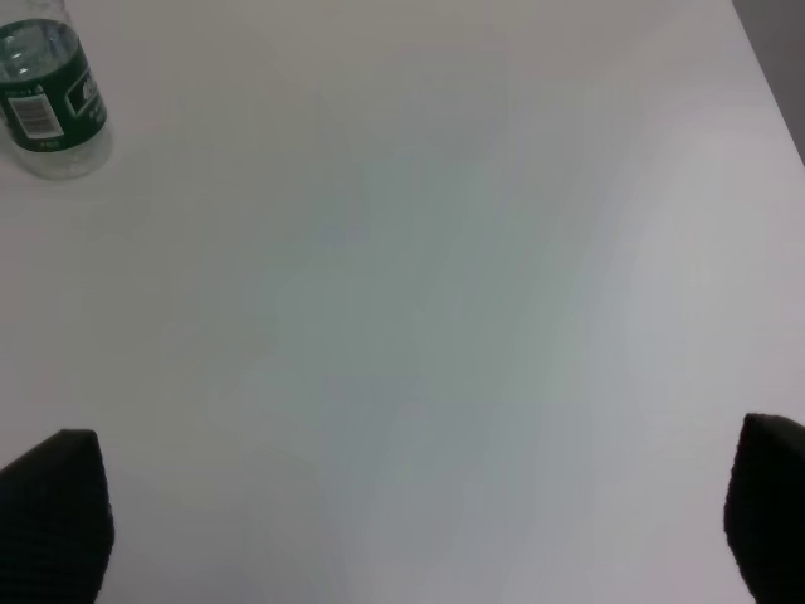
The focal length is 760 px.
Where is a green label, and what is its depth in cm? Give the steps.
Position in the image: (52, 112)
Opposite edges: (9, 129), (94, 84)
Size in the image = √((94 - 9)² + (129 - 84)²) = 96 px
Actual size ≈ 4.7 cm
Distance from the camera = focal length · actual size / size in the image = 760 · 4.7 / 96 = 37.2 cm
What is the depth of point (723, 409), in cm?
37.6
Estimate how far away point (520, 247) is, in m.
0.43
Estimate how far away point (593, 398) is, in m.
0.37
